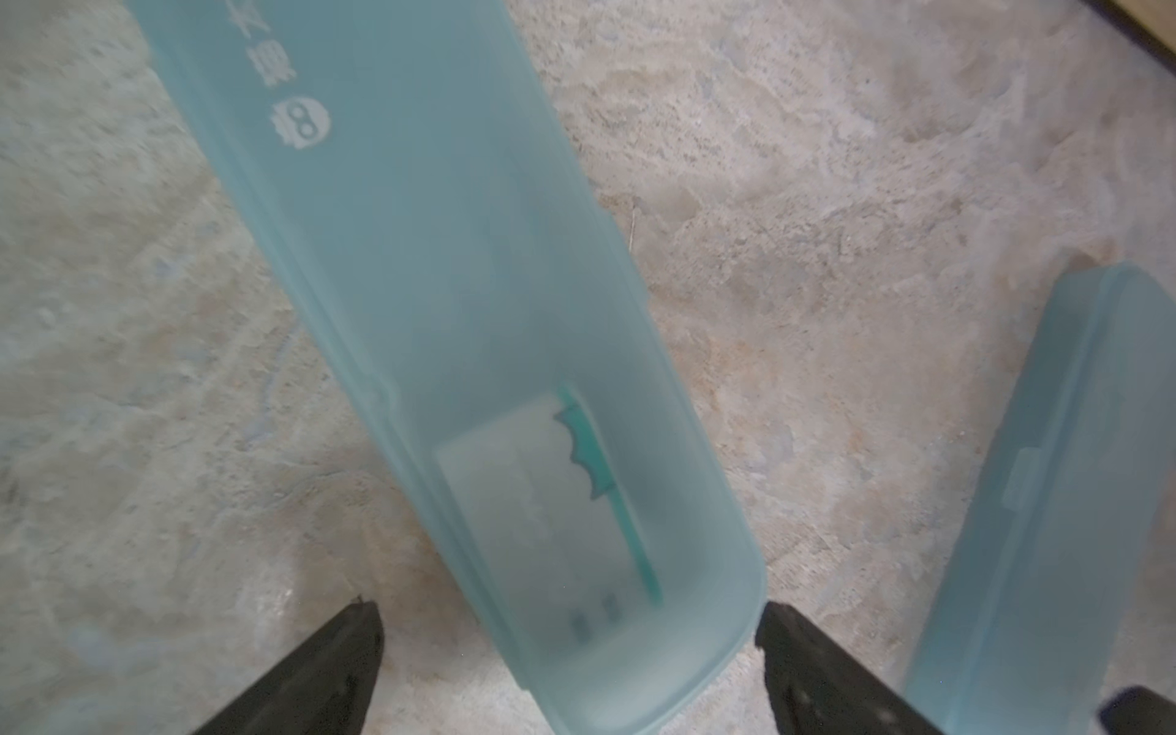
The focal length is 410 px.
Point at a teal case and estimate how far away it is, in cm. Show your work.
Location: (369, 116)
Edges: (346, 391), (619, 233)
Size in the image = √((619 − 346)² + (391 − 233)²) = 315 px
Real size ≈ 8.6 cm
Depth = focal length × real size ÷ size in the image = 410 × 8.6 ÷ 315 = 11.2 cm
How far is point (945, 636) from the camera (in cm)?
15.9
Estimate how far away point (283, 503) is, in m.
0.10
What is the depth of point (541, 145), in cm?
11.9
